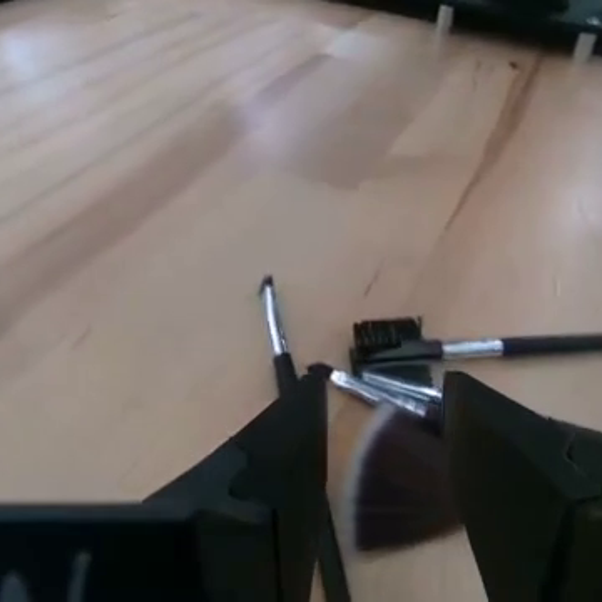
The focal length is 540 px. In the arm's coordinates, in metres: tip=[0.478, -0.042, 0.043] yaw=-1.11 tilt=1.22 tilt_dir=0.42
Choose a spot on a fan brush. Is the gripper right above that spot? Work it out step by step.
Fan brush: at (383, 485)
Spot straight below the gripper: (362, 510)
Error right in the image ~ 0.006 m
Error up in the image ~ 0.007 m
Image right, in the arm's axes = (cos(yaw), sin(yaw)) = (cos(-1.11), sin(-1.11)) = (0.445, -0.896)
Image up, in the arm's axes = (-sin(yaw), cos(yaw)) = (0.896, 0.445)
Move = error right * image right + error up * image up = 0.006 * (0.445, -0.896) + 0.007 * (0.896, 0.445) = (0.009, -0.002) m
Target = tip + move = (0.478, -0.042) + (0.009, -0.002) = (0.487, -0.044) m
Distance to move = sqrt(0.009**2 + (-0.002)**2) = 0.009 m
Lined up (within 0.02 m)? 0.009 < 0.02, so yes
